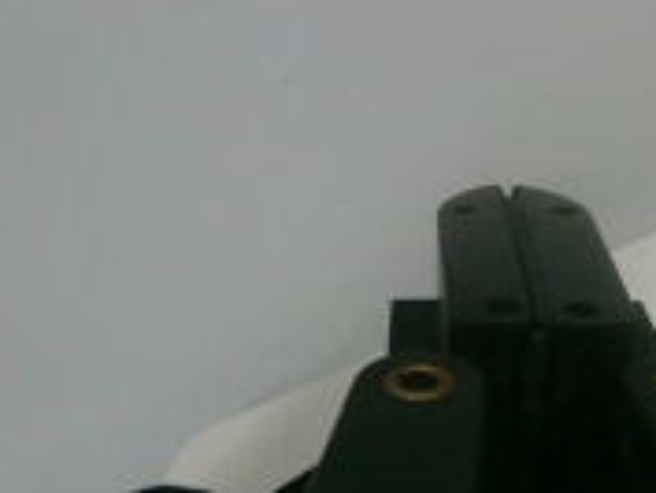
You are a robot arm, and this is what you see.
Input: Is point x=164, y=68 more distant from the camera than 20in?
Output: no
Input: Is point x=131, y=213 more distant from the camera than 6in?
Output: yes
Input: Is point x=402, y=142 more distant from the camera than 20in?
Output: no
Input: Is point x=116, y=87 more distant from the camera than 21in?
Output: no
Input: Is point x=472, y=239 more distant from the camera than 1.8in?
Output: yes
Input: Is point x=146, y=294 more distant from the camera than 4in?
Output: yes
